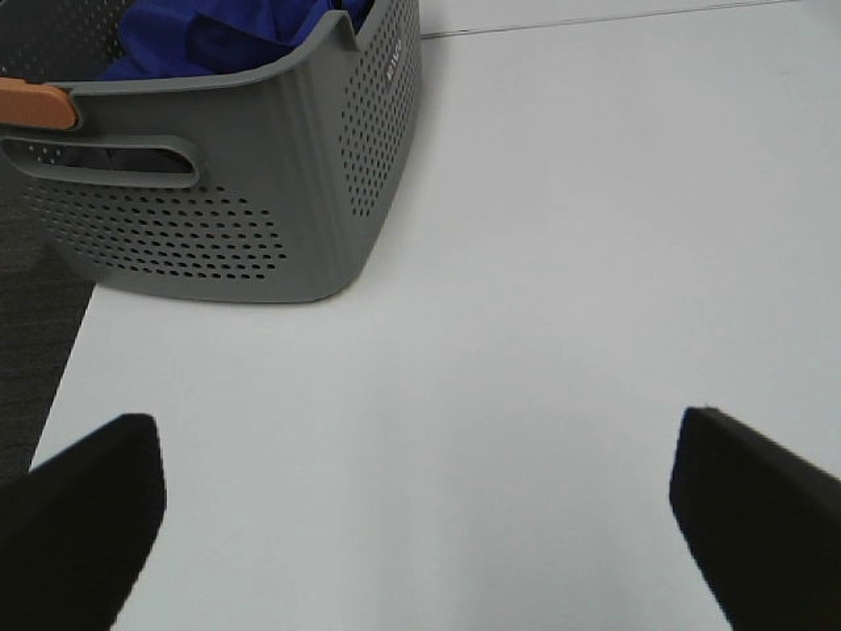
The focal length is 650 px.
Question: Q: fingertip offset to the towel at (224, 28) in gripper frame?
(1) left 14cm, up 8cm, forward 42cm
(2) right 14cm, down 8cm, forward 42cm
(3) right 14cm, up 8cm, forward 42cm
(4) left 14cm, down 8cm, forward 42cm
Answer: 1

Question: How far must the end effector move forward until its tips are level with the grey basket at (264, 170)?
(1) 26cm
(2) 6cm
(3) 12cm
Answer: 1

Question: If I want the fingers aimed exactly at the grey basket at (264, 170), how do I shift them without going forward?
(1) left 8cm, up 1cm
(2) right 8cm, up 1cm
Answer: 1

